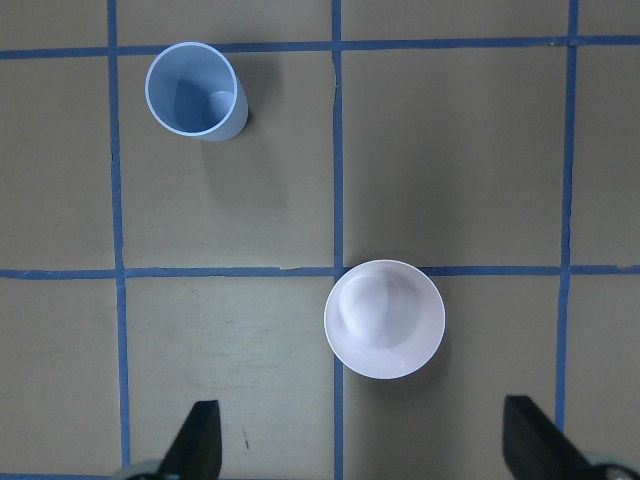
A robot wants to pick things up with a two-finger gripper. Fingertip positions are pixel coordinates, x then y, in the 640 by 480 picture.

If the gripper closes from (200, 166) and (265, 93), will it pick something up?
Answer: No

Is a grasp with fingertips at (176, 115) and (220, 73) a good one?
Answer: No

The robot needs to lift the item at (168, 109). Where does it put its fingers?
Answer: [[170, 135], [231, 58]]

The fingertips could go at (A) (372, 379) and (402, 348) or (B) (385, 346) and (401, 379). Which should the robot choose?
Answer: B

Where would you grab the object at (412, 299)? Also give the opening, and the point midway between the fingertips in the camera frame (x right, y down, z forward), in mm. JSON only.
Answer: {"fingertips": [[399, 327], [444, 359]], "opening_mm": 58, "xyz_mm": [104, 107, 488]}

